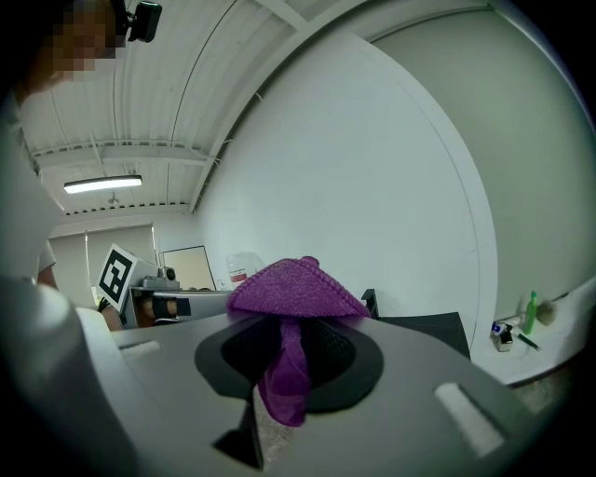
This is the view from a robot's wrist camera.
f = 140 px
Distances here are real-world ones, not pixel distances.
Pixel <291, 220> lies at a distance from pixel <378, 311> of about 80.4 centimeters.
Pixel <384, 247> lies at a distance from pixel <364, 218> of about 17.4 centimeters.
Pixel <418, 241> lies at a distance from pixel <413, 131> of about 50.7 centimeters.
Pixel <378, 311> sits 65.9 centimeters from the camera.
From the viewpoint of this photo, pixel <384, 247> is 62.5 centimeters away.
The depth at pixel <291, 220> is 100.8 centimeters.
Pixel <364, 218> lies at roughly 67.4 centimeters from the camera.
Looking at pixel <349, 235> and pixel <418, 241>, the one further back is pixel <349, 235>.
